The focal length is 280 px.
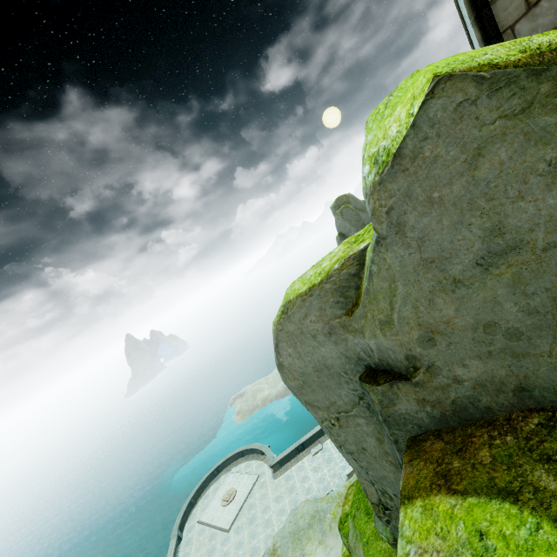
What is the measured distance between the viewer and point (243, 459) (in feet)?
115

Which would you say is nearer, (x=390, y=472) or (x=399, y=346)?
(x=399, y=346)

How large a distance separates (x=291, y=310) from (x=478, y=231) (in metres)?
2.07

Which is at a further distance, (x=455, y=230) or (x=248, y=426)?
(x=248, y=426)

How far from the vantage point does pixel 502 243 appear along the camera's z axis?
1.80 m

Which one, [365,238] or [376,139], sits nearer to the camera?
[376,139]

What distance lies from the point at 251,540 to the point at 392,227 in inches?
1259

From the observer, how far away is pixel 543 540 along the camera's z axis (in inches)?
52.5

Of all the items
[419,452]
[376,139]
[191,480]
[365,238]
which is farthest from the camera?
[191,480]

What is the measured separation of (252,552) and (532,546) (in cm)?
3073

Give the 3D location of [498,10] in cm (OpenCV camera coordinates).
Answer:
(251, -305, 318)

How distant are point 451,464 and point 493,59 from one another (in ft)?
8.63

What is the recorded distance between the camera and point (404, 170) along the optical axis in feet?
6.59

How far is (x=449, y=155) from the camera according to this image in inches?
71.8

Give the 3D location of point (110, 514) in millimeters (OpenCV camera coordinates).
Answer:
(-47448, 66921, 78875)

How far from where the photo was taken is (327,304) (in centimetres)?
308

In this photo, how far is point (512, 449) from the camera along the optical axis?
5.77ft

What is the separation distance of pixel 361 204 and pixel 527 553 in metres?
26.9

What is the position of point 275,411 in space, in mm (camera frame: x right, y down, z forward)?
(-702, 30589, 64188)

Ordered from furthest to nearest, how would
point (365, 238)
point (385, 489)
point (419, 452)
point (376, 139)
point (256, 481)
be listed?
point (256, 481), point (385, 489), point (365, 238), point (376, 139), point (419, 452)

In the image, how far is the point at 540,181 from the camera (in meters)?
1.59

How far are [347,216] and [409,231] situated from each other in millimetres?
23874

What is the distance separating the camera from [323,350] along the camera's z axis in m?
3.31
